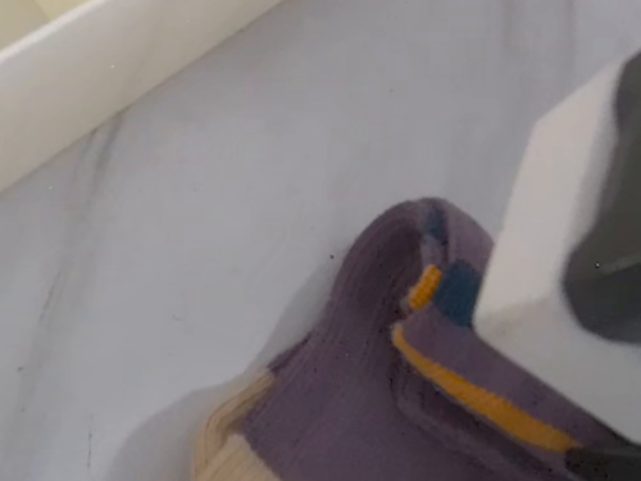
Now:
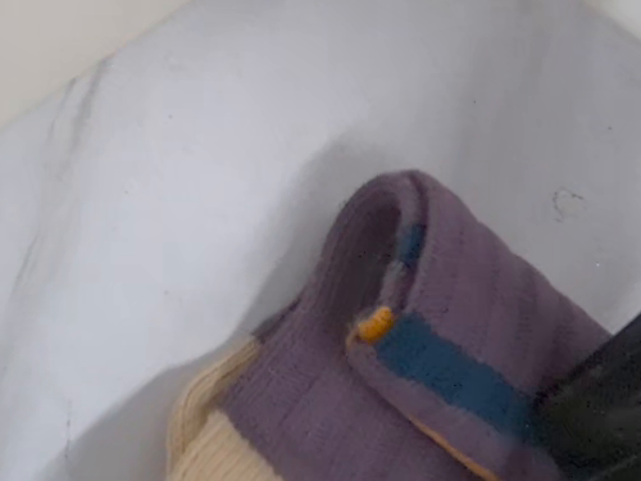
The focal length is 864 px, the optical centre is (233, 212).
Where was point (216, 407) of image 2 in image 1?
[233, 430]
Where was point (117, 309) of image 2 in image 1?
[134, 334]
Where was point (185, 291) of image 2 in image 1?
[195, 318]
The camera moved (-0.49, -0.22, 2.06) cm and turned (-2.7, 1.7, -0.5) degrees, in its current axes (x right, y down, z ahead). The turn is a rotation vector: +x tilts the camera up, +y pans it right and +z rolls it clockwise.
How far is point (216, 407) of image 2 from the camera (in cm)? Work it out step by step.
In image 1: (233, 430)
Lens distortion: small, but non-square pixels can throw off triangulation
Depth by eye ≈ 16.6 cm
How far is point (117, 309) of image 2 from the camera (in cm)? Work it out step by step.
In image 1: (134, 334)
Lens distortion: small, but non-square pixels can throw off triangulation
Depth by eye ≈ 17.8 cm
